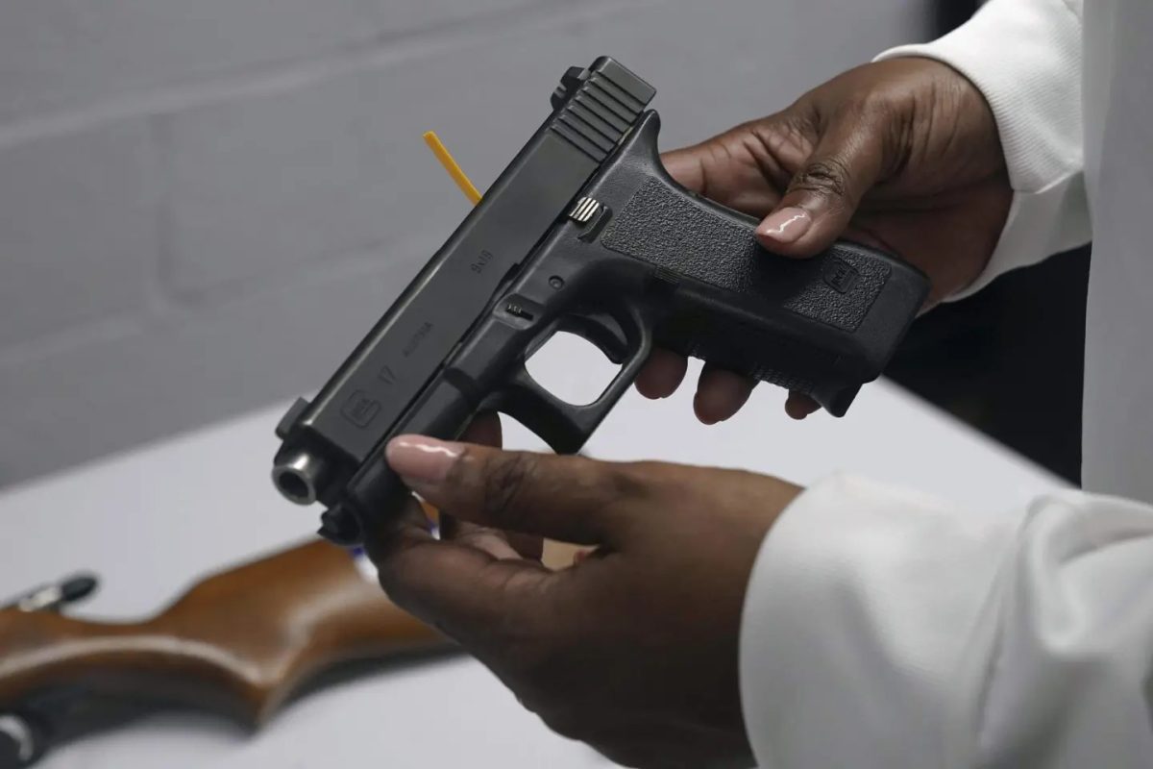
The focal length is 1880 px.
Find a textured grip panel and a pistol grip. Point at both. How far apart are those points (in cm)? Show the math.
Textured grip panel: at (744, 258), depth ~ 59.2 cm
Pistol grip: at (755, 286), depth ~ 59.1 cm
Difference across the image ~ 1.0 cm
Depth difference = 59.2 - 59.1 = 0.1 cm
Straight-line distance = sqrt(difference across the image**2 + depth difference**2) = sqrt(1.0**2 + 0.1**2) = 1.0 cm
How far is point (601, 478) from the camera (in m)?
0.492
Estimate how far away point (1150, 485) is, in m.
0.560
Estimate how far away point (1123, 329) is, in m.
0.567
